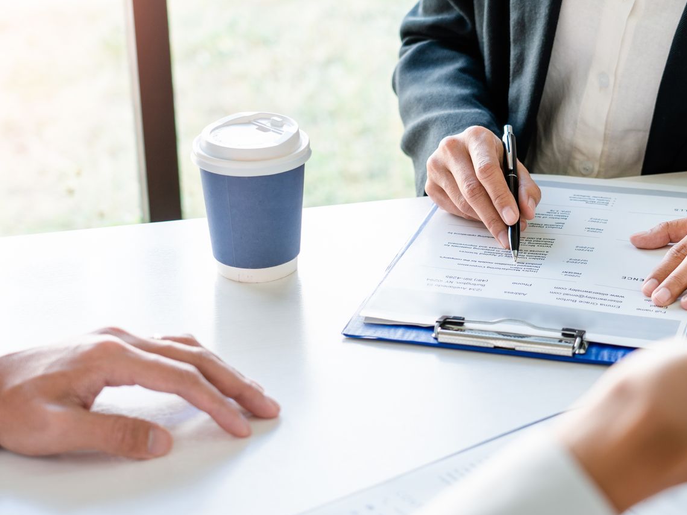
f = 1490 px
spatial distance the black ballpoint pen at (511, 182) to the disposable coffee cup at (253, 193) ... 19.3 cm
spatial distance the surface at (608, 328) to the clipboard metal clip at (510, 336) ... 6.1 cm
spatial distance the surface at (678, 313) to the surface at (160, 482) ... 33.6 cm
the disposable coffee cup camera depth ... 94.3 cm
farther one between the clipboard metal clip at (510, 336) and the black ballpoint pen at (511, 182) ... The black ballpoint pen
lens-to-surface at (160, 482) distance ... 77.6 cm
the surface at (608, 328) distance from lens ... 90.5 cm
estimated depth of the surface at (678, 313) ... 92.1 cm
